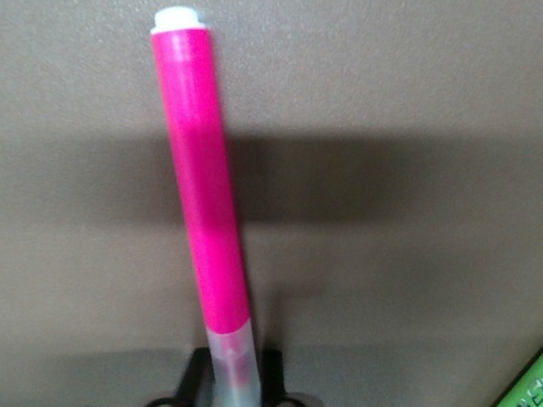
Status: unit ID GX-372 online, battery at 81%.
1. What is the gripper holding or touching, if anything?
The black gripper at the bottom appears to be holding a marker by its clear end.
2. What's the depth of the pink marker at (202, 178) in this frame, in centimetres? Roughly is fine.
Maybe 13cm.
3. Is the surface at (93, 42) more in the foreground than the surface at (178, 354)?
Yes
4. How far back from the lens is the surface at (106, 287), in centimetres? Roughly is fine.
Maybe 14cm.
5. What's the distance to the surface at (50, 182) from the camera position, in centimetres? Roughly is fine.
That's 13cm.
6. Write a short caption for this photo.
Bright pink marker above a grey surface
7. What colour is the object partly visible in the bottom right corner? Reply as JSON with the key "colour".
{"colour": "green"}
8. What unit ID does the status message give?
GX-372
